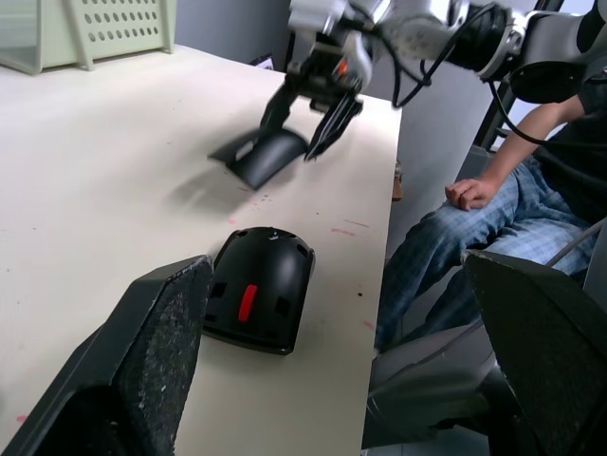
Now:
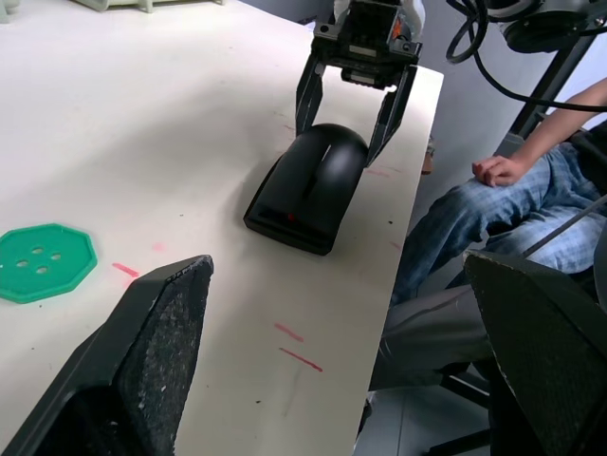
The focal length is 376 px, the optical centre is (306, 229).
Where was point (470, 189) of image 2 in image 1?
[446, 215]
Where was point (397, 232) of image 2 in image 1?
[369, 307]
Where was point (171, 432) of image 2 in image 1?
on the gripper
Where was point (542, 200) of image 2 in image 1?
[514, 215]
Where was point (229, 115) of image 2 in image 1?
[174, 181]
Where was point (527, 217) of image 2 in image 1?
[500, 232]
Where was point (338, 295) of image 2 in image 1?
[305, 410]
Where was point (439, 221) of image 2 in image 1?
[416, 249]
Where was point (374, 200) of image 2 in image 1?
[340, 268]
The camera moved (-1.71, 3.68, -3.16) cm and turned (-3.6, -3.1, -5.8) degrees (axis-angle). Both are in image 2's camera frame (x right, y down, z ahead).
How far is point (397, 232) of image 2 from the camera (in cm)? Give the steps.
Match in image 1: (369, 307)
Lens distortion: small
Corrected for the turn = (369, 307) rotated by (3.6, 3.1, 5.8) degrees = (382, 290)
Shift in y = 290 - 232 = 58 px
Pixels from centre = 290 - 229 = 61 px
Depth = (focal length × move down - pixels from centre × move ahead) / shift = (376 × 3.68 - 61 × (-3.16)) / 58 = (1383.68 - (-192.76)) / 58 = 1576.44 / 58 = 27.2 cm
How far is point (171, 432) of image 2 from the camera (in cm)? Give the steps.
Match in image 1: it moves with the camera, so can't triangulate
Depth by eye ≈ 7.3 cm
